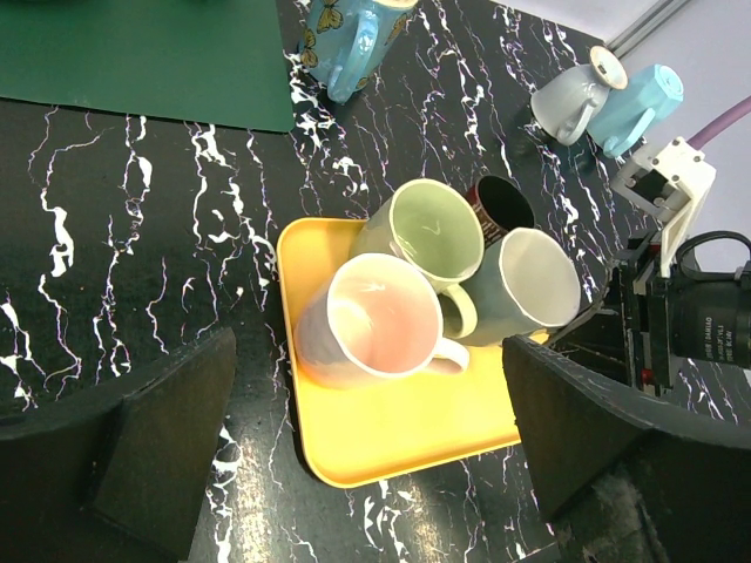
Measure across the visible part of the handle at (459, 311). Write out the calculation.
Physical size ≈ 4.1 cm
Edges: (457, 284), (462, 336)
Apparent size = √((462 - 457)² + (336 - 284)²) = 52 px
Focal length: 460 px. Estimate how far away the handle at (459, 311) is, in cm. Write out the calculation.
Distance = focal length × physical size / apparent size = 460 × 4.1 / 52 = 36.3 cm
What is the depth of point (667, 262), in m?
0.273
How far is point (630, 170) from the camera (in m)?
0.266
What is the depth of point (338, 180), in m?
0.441
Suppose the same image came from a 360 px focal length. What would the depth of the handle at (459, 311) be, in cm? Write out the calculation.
Distance = focal length × physical size / apparent size = 360 × 4.1 / 52 = 28.4 cm
